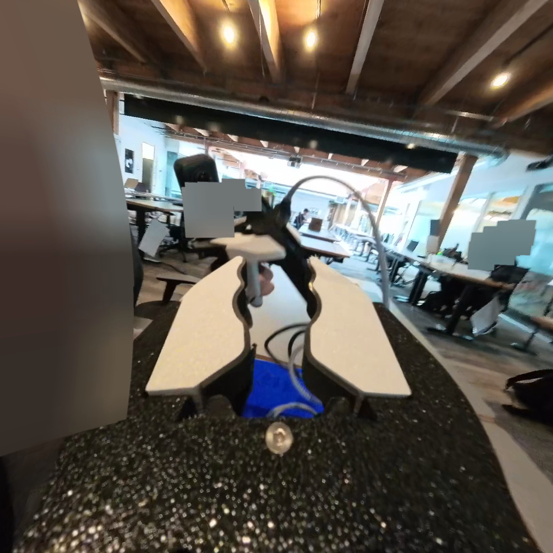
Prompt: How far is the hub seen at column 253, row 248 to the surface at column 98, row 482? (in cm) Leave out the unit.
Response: 15.8

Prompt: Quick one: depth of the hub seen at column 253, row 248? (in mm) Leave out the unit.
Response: 189

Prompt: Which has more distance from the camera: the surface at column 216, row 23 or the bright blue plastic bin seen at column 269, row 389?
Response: surface at column 216, row 23

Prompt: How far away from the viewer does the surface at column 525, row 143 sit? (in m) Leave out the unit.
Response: 4.058

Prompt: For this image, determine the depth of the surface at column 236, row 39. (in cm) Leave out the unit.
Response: 351.7

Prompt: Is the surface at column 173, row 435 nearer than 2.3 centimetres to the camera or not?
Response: nope

